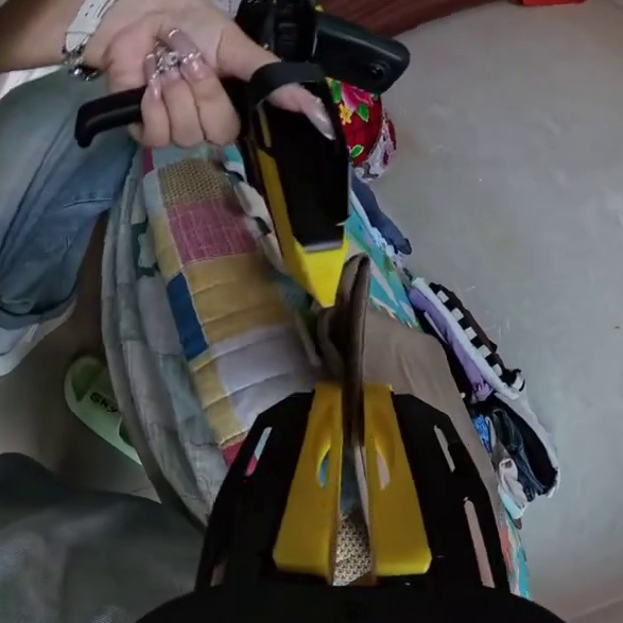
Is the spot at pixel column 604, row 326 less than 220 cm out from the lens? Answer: yes
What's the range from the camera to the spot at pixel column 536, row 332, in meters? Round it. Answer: 1.27 m
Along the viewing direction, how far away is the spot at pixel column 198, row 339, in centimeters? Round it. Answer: 33 cm
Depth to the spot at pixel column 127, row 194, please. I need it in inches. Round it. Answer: 21 in
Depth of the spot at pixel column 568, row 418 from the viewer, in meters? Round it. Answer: 1.12 m
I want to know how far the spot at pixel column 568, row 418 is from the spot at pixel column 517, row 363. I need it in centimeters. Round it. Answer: 42 cm
